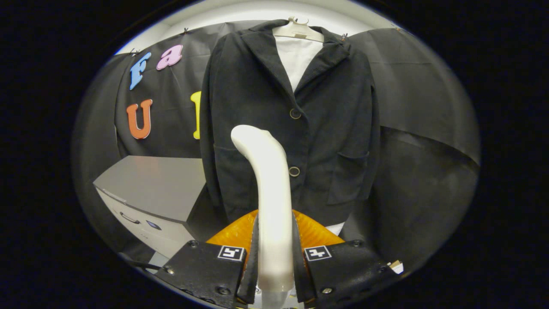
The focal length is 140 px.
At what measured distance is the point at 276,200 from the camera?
0.109 meters

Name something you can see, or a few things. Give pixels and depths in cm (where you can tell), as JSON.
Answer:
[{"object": "grey cabinet", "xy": [150, 189]}, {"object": "dark jacket", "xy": [326, 119], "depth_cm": 24.1}, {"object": "white hanger", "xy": [299, 31]}, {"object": "white garment steamer", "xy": [268, 189], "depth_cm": 11.3}]

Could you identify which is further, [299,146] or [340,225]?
[340,225]

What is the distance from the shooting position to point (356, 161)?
0.858ft

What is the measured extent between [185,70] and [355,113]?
0.880 m

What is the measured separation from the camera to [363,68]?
0.210m

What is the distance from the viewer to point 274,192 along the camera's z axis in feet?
0.367

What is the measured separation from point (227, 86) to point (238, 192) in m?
0.245

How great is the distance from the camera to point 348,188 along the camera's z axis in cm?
28.2

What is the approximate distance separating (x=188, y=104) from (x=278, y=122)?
2.214 ft

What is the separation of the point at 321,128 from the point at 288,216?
0.195 meters

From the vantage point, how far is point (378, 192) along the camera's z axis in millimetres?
497

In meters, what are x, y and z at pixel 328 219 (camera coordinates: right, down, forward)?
(0.128, 0.181, 0.305)

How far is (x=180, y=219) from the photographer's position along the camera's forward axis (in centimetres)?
19.0

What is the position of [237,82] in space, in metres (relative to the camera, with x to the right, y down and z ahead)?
(-0.074, -0.157, 0.209)

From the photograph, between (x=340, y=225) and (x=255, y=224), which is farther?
(x=340, y=225)

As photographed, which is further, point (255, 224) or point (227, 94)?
point (227, 94)

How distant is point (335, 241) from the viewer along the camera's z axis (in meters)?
0.075
